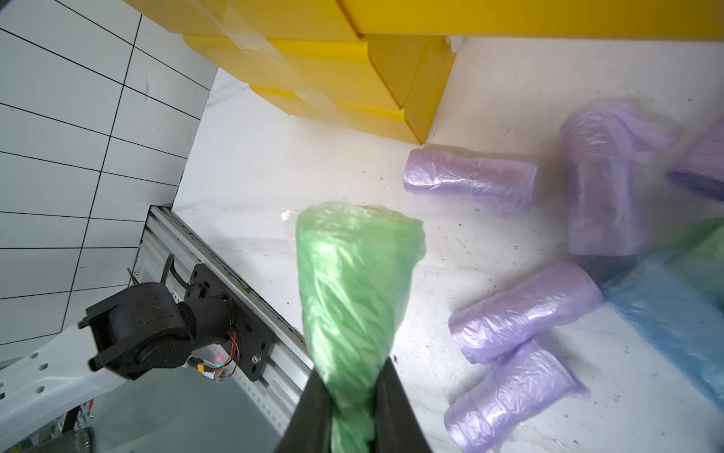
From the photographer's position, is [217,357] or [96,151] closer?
[217,357]

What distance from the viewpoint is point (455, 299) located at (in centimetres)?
24.4

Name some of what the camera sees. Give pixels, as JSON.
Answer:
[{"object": "light green roll", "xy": [353, 282]}]

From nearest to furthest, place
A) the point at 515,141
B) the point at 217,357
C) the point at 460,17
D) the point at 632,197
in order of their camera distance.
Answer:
1. the point at 460,17
2. the point at 632,197
3. the point at 515,141
4. the point at 217,357

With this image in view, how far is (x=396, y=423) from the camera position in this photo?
0.207 ft

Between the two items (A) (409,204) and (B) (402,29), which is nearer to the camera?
(B) (402,29)

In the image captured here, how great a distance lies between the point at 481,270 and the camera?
0.236 m

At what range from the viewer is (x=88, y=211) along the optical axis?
0.442 meters

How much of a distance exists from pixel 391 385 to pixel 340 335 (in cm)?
2.2

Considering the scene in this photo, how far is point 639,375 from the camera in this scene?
0.183 m

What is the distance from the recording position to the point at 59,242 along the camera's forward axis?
0.427 m

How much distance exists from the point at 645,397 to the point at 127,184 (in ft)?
2.358

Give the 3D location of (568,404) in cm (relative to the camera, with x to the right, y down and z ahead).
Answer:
(16.9, 13.1, 19.9)

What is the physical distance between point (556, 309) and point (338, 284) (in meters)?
0.190

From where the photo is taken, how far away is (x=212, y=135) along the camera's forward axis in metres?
0.447

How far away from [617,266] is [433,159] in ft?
0.499

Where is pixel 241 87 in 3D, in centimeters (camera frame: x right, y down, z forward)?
(-18.8, -21.6, 42.4)

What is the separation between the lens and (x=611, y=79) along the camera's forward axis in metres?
0.207
